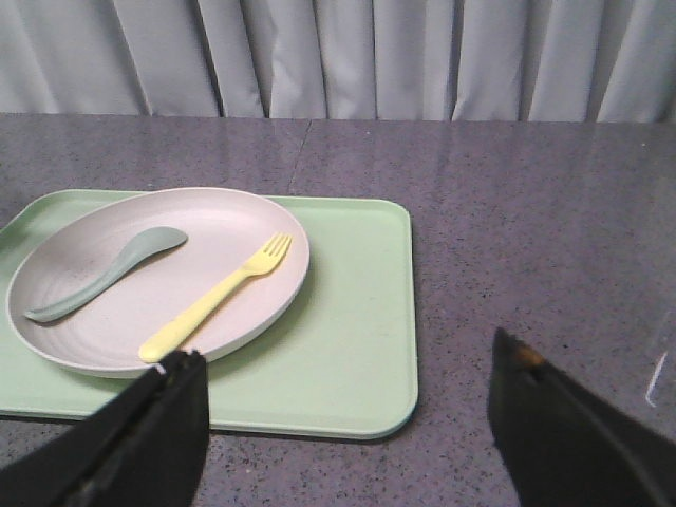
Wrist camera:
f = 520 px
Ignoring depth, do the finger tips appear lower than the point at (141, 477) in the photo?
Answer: No.
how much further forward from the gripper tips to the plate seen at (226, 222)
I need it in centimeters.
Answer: Close to 37.0 centimeters.
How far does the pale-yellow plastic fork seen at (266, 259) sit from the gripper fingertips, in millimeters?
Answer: 334 millimeters from the fingertips.
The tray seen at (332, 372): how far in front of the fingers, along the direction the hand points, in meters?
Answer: Roughly 0.202 meters ahead of the tips.
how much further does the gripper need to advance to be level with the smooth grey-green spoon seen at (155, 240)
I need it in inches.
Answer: The smooth grey-green spoon seen at (155, 240): 13.0 inches.
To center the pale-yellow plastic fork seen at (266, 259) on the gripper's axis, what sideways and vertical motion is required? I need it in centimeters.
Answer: It's 6.4 centimeters to the left and 9.9 centimeters down.
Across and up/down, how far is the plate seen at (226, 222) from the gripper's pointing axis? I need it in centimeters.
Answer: In the gripper frame, pointing the fingers straight at the plate seen at (226, 222) calls for a shift of 10.8 centimeters to the left and 8.5 centimeters down.
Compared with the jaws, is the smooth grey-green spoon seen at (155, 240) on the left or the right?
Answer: From what I can see, left.
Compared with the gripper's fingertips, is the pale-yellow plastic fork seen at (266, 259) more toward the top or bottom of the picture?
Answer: The pale-yellow plastic fork seen at (266, 259) is closer to the top edge than the gripper's fingertips.
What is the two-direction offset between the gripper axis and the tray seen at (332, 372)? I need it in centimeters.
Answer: To line the gripper up with the tray seen at (332, 372) in its own frame, it should move 0.6 centimeters to the left and 13.7 centimeters down.
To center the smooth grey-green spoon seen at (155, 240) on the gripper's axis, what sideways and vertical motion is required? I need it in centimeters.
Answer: To center the smooth grey-green spoon seen at (155, 240) on the tool axis, the gripper moves 16.2 centimeters to the left and 8.9 centimeters down.
